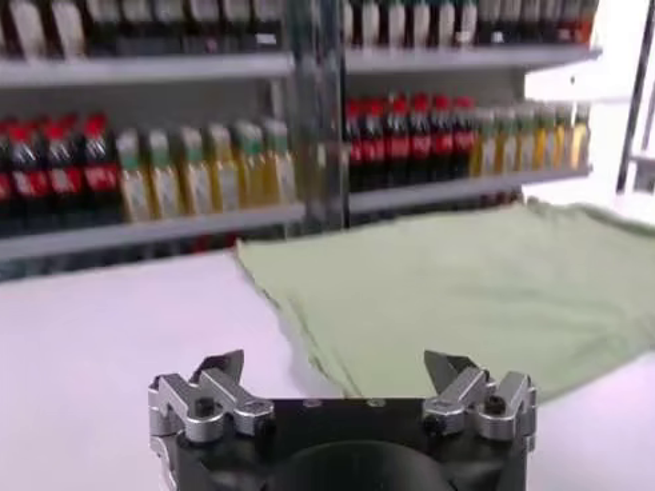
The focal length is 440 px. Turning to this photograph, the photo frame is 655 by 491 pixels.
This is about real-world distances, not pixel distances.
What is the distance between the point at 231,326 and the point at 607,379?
0.304 meters

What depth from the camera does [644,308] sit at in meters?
0.415

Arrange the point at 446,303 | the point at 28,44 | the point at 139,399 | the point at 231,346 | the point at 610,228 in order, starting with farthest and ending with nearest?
the point at 28,44
the point at 610,228
the point at 446,303
the point at 231,346
the point at 139,399

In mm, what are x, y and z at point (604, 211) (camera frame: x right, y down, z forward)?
(399, -49, 642)

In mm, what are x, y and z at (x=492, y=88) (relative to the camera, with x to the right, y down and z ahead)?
(469, -445, 1261)

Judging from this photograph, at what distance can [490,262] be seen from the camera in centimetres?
51.0

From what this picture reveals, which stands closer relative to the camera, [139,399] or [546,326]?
[139,399]

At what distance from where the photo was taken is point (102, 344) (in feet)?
1.222

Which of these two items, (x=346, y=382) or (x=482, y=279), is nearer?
(x=346, y=382)

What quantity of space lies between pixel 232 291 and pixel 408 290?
182 millimetres

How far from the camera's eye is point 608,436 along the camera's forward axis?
275 millimetres

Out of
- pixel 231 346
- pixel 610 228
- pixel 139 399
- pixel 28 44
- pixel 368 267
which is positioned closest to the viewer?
pixel 139 399

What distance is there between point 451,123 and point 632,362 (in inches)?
31.12

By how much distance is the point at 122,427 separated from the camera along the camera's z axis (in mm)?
285

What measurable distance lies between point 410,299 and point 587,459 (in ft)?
0.666

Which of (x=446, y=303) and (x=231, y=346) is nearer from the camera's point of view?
(x=231, y=346)

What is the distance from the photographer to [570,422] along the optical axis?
286 mm

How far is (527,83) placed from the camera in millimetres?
1336

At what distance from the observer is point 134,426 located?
0.939 ft

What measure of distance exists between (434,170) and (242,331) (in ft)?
2.553

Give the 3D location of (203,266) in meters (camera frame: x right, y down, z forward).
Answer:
(-0.147, 0.024, 0.514)

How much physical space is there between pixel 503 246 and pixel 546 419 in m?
0.300

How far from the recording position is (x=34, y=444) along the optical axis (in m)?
0.272
